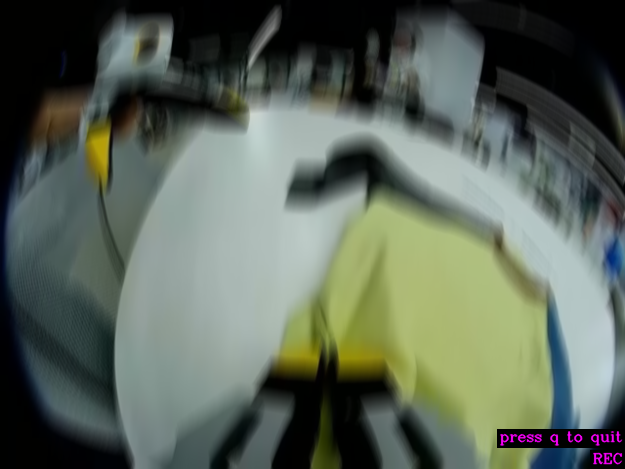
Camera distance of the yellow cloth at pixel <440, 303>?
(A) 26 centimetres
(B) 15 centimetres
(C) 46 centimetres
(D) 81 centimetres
(B) 15 centimetres
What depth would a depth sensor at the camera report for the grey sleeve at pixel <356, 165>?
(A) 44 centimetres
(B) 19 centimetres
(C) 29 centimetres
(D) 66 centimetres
(C) 29 centimetres
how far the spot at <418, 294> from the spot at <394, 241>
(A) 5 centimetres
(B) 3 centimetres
(A) 5 centimetres
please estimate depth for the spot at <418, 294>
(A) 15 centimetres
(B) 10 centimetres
(A) 15 centimetres
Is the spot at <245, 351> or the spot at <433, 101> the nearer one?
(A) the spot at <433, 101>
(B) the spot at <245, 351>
(B) the spot at <245, 351>
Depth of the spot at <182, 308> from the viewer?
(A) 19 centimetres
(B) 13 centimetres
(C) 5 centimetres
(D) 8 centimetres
(B) 13 centimetres
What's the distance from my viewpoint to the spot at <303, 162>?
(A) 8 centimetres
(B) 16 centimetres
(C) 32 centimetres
(C) 32 centimetres
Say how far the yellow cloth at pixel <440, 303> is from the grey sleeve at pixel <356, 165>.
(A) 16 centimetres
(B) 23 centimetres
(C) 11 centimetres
(B) 23 centimetres
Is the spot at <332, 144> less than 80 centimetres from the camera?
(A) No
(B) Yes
(B) Yes
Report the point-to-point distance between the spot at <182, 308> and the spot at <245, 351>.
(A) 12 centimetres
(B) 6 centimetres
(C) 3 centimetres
(B) 6 centimetres
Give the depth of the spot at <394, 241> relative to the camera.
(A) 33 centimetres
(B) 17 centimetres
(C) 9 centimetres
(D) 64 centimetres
(B) 17 centimetres
